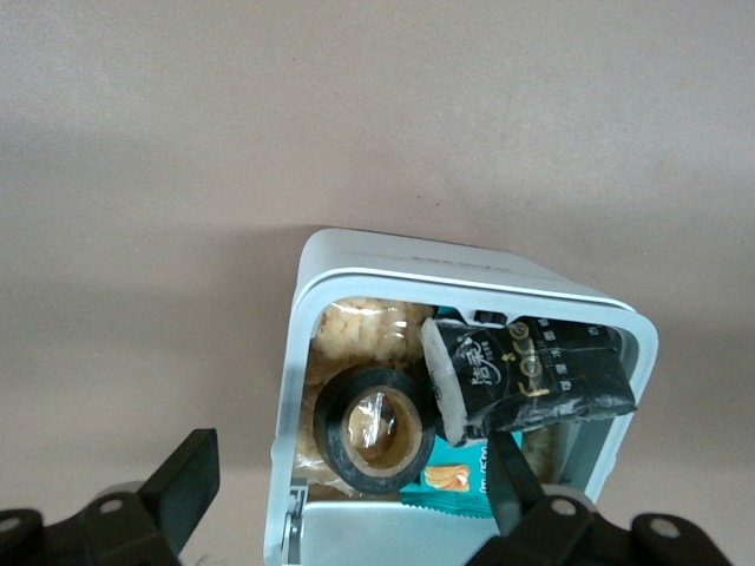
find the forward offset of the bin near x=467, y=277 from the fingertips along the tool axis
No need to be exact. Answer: 1 cm.
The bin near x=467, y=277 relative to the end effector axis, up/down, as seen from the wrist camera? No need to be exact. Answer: 7 cm up.
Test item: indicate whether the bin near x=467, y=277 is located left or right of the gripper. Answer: Right.
